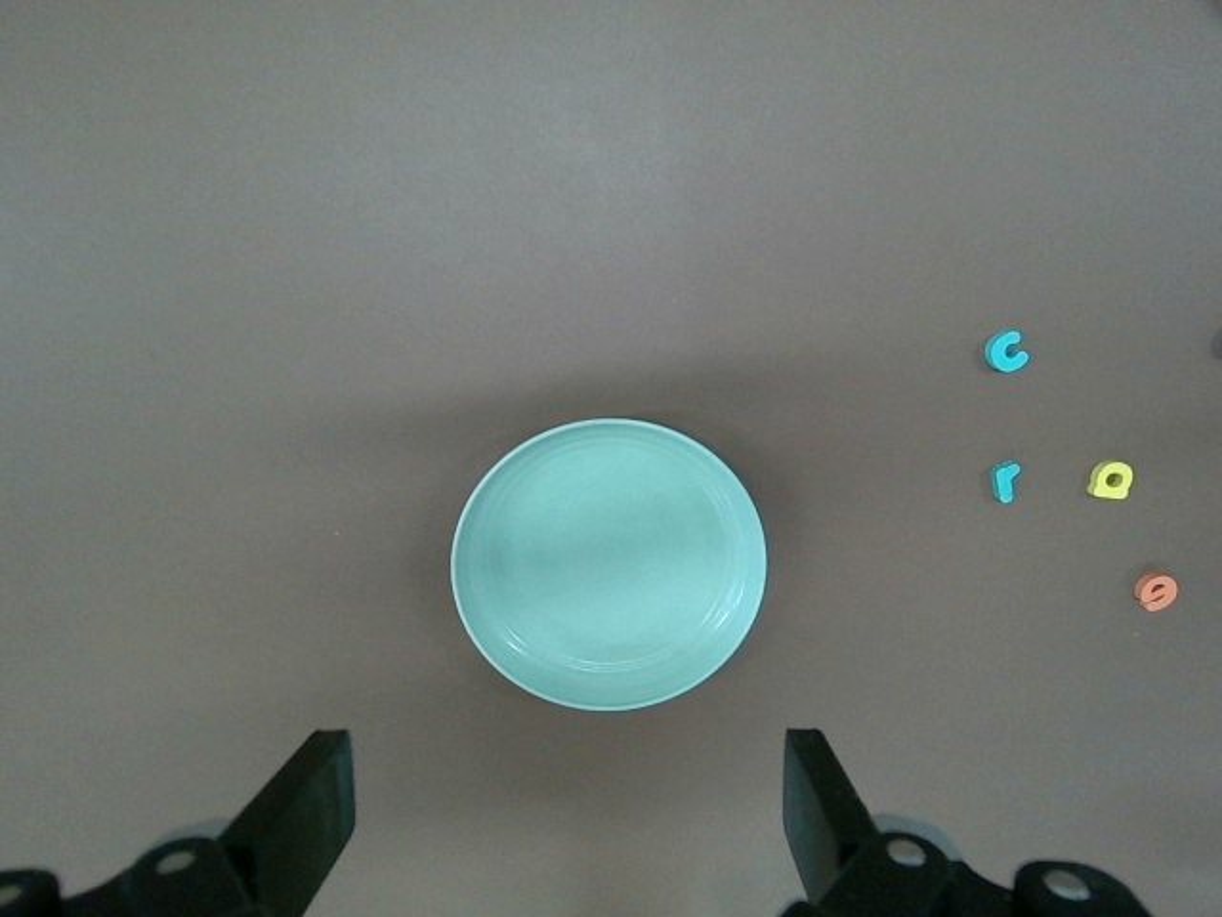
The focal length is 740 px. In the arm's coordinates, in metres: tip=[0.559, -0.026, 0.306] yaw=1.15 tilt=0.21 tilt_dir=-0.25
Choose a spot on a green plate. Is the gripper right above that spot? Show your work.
Green plate: pixel (608, 562)
Spot straight below the gripper: (580, 429)
Offset right in the image ≈ 0.015 m
Offset up in the image ≈ -0.094 m
Image right, in the arm's axes = (cos(yaw), sin(yaw)) = (cos(1.15), sin(1.15)) = (0.408, 0.913)
Image up, in the arm's axes = (-sin(yaw), cos(yaw)) = (-0.913, 0.408)
Move = offset right · image right + offset up · image up = 0.015 · (0.408, 0.913) + (-0.094) · (-0.913, 0.408) = (0.092, -0.025) m
New position = tip + move = (0.559, -0.026) + (0.092, -0.025) = (0.651, -0.051) m
Distance to move = √(0.092² + (-0.025)²) = 0.095 m
Lined up (within 0.02 m)? 0.095 ≥ 0.02, so no
